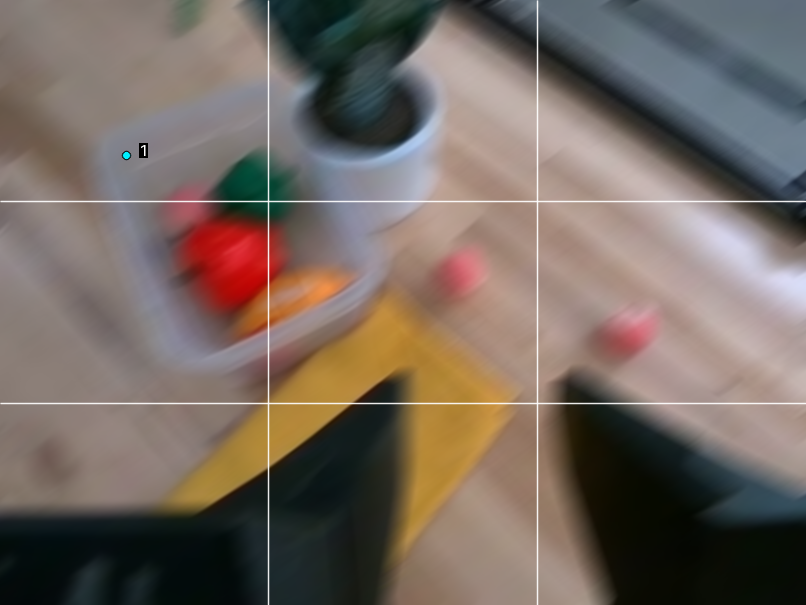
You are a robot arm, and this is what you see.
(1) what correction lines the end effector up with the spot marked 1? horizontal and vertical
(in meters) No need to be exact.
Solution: 0.20 metres left; 0.02 metres up
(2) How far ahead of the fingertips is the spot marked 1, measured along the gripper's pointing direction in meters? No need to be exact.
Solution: approx. 0.25 metres
